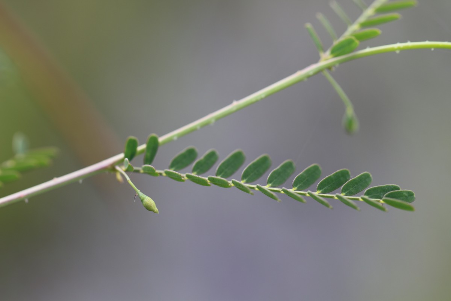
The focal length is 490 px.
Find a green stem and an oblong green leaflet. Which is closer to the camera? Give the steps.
Green stem: pixel (126, 178), depth: about 10.1 cm
Oblong green leaflet: pixel (380, 20), depth: about 12.2 cm
Depths: 10.1 < 12.2
Closer: green stem
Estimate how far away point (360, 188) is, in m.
0.103
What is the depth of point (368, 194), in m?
0.105
